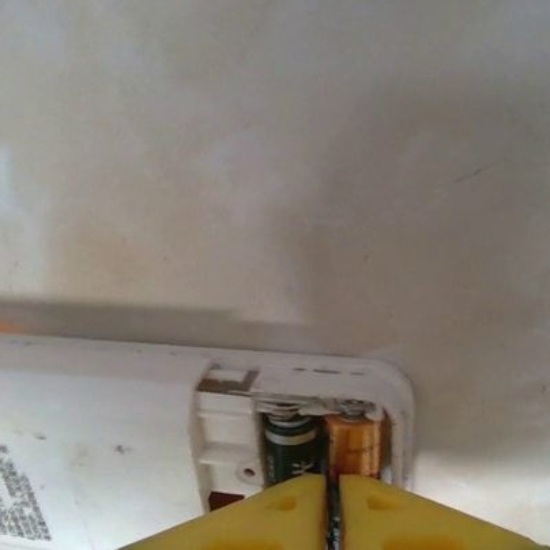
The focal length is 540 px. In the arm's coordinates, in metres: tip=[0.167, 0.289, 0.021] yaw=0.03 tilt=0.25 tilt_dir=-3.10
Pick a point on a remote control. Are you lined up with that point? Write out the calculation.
Remote control: pixel (44, 443)
Going straight down, the gripper lands at: (349, 449)
Gap right in the image ≈ -0.053 m
Gap up in the image ≈ 0.007 m
Image right, in the arm's axes = (cos(yaw), sin(yaw)) = (cos(0.03), sin(0.03)) = (1.000, 0.030)
Image up, in the arm's axes = (-sin(yaw), cos(yaw)) = (-0.030, 1.000)
Move = gap right · image right + gap up · image up = -0.053 · (1.000, 0.030) + 0.007 · (-0.030, 1.000) = (-0.053, 0.005) m
Goal = tip + move = (0.167, 0.289) + (-0.053, 0.005) = (0.114, 0.294) m
Distance to move = √((-0.053)² + 0.005²) = 0.053 m
Lined up (within 0.02 m)? 0.053 ≥ 0.02, so no
